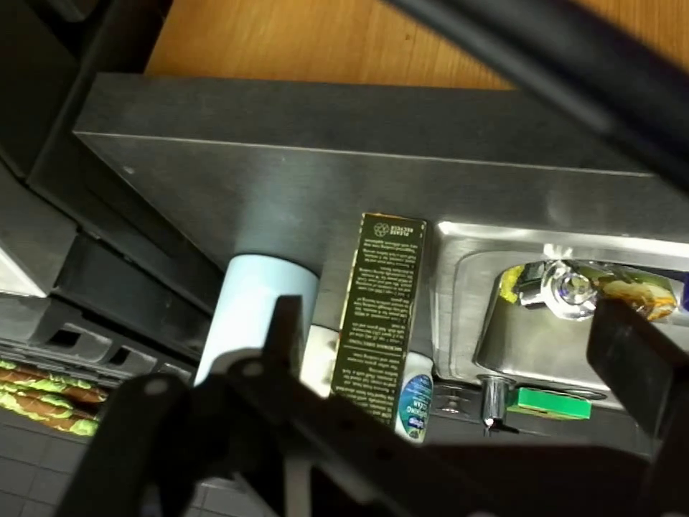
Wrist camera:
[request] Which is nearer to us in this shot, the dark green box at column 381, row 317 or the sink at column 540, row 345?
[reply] the dark green box
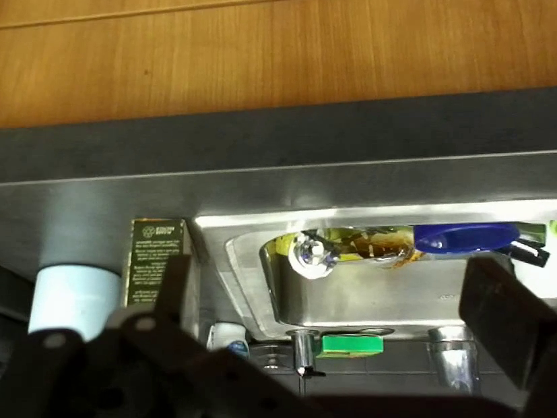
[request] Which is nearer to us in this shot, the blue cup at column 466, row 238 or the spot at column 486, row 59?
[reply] the spot at column 486, row 59
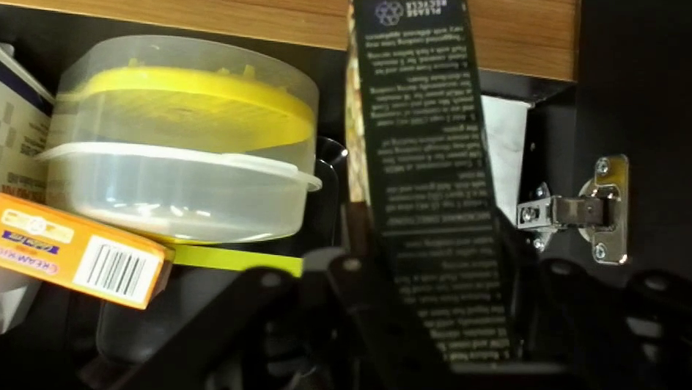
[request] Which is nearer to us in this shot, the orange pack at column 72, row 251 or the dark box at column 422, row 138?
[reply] the dark box
